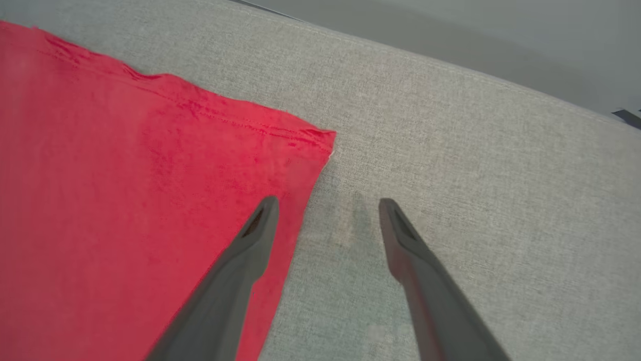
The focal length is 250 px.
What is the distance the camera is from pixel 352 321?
0.549 feet

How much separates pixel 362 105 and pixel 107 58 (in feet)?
0.61

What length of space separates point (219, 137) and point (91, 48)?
120mm

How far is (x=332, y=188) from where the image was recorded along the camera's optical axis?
17.3cm

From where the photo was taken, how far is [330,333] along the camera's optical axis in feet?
0.55

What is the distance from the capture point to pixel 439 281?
7.0 centimetres

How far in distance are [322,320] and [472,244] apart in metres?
0.11

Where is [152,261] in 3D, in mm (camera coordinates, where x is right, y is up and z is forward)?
(-109, -53, 160)

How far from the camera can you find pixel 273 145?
173mm

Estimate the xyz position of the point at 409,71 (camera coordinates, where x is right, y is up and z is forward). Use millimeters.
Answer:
(66, 81, 187)

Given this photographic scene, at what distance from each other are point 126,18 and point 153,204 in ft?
0.47

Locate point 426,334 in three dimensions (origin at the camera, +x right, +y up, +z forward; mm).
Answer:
(27, -39, 64)

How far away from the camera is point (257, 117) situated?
0.17 meters

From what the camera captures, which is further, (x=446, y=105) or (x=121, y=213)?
(x=446, y=105)

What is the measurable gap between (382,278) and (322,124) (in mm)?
113

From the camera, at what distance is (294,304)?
0.548 ft

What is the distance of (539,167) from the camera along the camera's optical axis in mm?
181

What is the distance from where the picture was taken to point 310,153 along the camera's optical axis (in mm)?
174

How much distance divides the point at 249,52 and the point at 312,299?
17.9 centimetres
